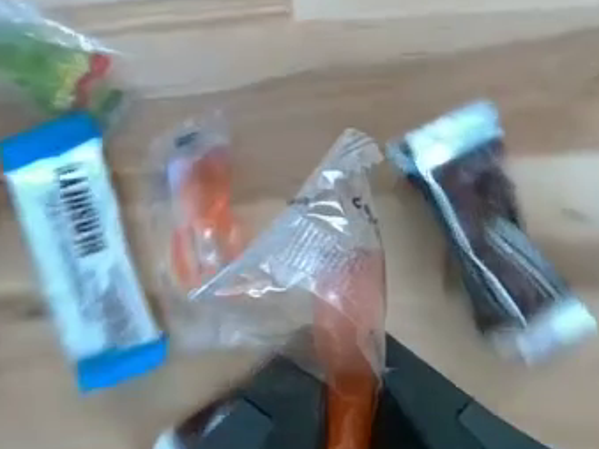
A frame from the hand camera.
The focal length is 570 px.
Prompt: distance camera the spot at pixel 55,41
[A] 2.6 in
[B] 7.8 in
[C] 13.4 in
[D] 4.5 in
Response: [B]

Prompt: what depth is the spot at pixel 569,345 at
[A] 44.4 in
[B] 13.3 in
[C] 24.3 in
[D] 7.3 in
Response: [D]

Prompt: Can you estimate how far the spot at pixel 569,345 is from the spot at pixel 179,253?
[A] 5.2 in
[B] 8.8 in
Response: [A]

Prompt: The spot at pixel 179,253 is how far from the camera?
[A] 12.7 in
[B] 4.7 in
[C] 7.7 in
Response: [C]

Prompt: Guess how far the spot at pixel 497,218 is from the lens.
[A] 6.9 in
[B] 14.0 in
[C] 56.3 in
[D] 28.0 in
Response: [A]

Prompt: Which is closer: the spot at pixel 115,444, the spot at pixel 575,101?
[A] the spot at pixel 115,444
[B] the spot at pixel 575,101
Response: [B]

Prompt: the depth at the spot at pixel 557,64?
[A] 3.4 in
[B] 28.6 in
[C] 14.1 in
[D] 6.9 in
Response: [D]

